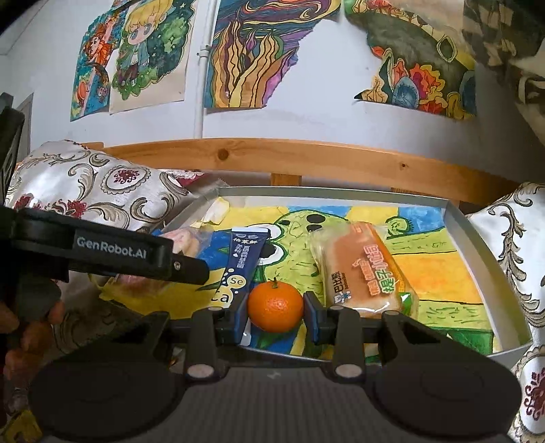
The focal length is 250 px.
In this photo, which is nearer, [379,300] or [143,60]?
[379,300]

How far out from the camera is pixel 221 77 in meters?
0.41

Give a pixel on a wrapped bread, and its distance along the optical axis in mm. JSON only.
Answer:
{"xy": [364, 269], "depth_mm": 153}

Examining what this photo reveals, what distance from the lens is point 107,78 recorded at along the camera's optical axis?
18.13 inches

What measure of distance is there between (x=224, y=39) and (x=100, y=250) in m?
0.50

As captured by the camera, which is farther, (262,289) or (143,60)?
(143,60)

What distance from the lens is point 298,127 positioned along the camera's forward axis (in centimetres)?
41.4

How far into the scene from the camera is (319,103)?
390mm

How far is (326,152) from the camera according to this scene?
13.84 inches

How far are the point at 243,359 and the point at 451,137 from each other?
45.9cm

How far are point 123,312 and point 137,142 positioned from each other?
0.48 metres

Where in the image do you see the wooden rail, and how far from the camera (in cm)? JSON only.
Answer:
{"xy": [307, 160], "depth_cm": 36.3}

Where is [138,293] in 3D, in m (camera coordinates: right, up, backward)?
(-0.109, -0.045, -0.177)

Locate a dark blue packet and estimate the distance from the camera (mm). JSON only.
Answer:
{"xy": [245, 259], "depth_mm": 249}

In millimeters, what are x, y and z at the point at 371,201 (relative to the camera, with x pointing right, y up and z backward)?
(132, 49, -327)

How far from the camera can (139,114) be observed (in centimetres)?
48.2

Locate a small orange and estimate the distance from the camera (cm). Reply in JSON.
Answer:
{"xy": [275, 304], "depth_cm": 12.7}

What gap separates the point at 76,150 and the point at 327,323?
0.45 metres

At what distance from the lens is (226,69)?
1.332 feet

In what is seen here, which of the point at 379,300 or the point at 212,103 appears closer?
the point at 379,300

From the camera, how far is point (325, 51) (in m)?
0.35
